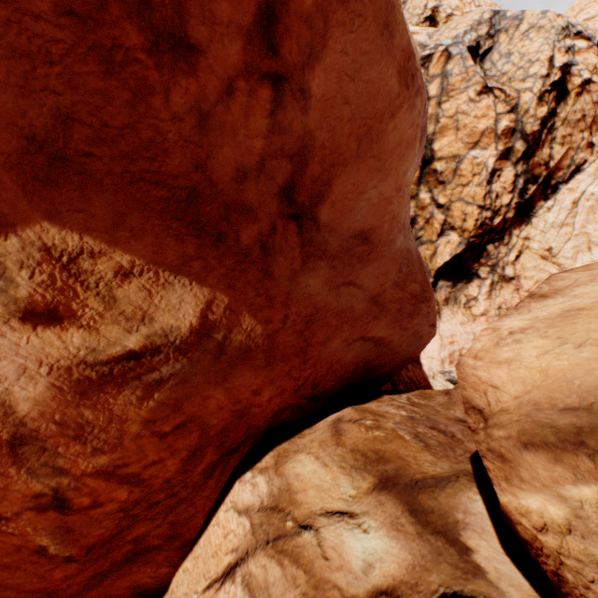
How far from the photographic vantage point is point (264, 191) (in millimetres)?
3545

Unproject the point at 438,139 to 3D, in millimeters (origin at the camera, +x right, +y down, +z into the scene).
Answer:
(9585, -10931, 20516)

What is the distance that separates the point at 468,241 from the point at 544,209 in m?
5.93

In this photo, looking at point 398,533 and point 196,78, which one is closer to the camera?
point 196,78

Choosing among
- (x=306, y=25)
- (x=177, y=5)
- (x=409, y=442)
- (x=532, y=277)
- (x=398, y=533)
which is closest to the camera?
(x=177, y=5)

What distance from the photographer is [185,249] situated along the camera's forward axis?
3279mm

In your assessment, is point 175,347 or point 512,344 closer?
point 512,344

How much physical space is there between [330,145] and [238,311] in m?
2.36

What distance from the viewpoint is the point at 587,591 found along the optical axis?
150 cm

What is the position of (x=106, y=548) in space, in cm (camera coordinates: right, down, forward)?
(-256, 331, 397)

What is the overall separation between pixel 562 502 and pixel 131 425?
3.79m

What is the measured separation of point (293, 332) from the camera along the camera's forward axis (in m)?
4.45

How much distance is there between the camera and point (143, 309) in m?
3.14

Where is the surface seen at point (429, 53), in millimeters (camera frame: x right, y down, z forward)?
(8760, -16483, 20094)

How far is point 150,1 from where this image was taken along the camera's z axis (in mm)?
2271

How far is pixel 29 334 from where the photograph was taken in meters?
2.71

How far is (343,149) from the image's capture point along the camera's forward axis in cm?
385

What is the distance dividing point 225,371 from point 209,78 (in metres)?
3.17

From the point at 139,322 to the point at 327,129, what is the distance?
307 cm

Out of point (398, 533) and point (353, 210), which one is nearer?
point (398, 533)

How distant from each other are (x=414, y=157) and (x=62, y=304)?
5.11 metres

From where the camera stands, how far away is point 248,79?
2.86 m

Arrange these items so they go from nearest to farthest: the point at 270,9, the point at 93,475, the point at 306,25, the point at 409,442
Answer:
1. the point at 270,9
2. the point at 306,25
3. the point at 93,475
4. the point at 409,442
